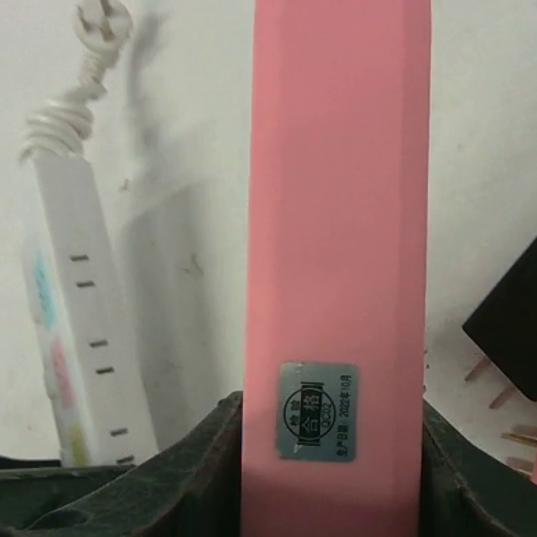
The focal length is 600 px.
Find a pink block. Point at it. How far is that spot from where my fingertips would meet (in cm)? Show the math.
Where the fingertips would meet: at (325, 404), depth ≈ 14.9 cm
Pink block: at (340, 49), depth ≈ 9.6 cm
Ahead = object depth - fingertip depth = 9.6 - 14.9 = -5.3 cm
Right of the fingertips ≈ 0.3 cm
Down from the fingertips ≈ -6.4 cm
Distance = √(ahead² + right² + down²) = √((-5.3)² + 0.3² + (-6.4)²) = 8.3 cm
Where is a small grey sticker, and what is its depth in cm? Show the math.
Pixel: (315, 385)
Edge pixels: (315, 460), (319, 363)
Span in pixels = √((319 - 315)² + (460 - 363)²) = 97 px
True span ≈ 1.6 cm
Distance from the camera = focal length · true span / span in pixels = 600 · 1.6 / 97 = 9.9 cm
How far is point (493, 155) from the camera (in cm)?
21.9
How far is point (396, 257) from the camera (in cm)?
9.7
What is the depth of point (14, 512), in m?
0.238
